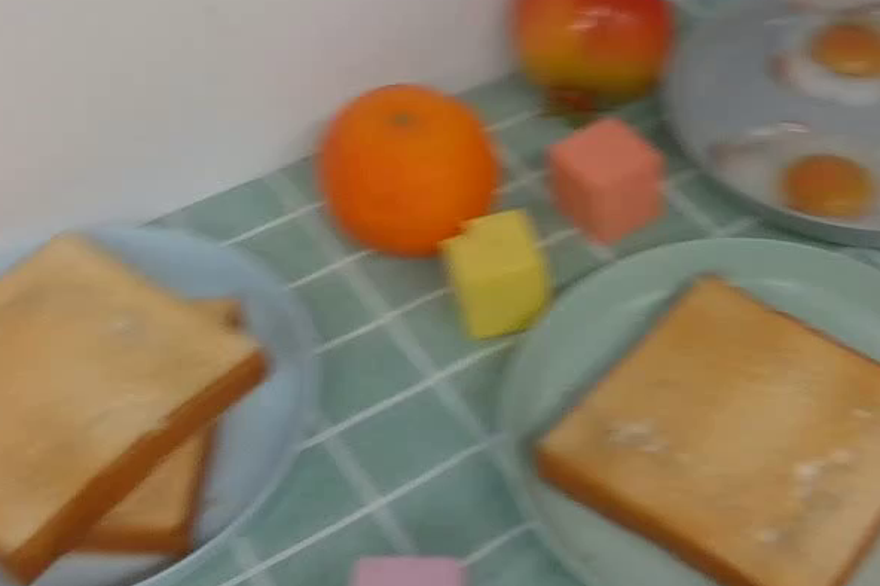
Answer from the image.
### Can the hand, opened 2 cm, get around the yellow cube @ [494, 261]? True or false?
false

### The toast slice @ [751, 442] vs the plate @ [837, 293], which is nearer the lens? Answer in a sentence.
The toast slice is closest.

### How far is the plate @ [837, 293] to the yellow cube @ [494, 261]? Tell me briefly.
Approximately 14.9 cm.

